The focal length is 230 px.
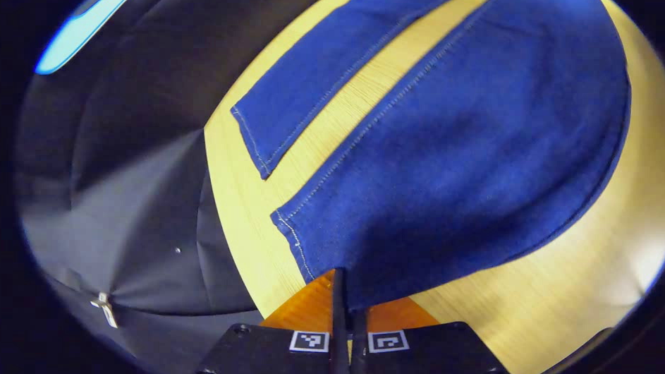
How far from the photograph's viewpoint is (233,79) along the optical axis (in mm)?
370

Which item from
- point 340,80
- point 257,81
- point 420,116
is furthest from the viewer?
point 257,81

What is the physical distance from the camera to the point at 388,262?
0.128 meters

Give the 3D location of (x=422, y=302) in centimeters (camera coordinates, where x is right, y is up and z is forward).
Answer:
(5.5, -8.5, 11.9)

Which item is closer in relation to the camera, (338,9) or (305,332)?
(305,332)

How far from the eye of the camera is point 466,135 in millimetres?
115

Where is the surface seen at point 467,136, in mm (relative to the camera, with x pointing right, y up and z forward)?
(81, 33, 114)

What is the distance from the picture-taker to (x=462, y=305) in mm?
104

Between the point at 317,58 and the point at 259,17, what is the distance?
0.701 ft

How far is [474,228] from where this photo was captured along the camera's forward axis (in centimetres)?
10.3

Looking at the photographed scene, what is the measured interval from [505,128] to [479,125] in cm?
1.7

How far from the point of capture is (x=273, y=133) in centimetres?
24.0

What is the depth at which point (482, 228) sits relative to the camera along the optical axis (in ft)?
0.330

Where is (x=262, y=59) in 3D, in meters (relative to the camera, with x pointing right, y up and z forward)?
(-0.131, 0.253, 0.329)

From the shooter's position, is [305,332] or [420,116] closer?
[305,332]

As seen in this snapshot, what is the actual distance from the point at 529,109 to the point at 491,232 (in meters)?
0.089

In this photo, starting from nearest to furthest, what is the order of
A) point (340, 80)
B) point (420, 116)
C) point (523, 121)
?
point (523, 121)
point (420, 116)
point (340, 80)

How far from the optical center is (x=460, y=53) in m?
0.123

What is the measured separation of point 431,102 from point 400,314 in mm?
146

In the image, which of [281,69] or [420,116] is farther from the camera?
[281,69]

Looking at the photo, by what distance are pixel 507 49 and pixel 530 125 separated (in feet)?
0.261

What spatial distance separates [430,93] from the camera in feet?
0.444

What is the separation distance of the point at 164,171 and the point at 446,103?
53.1 centimetres
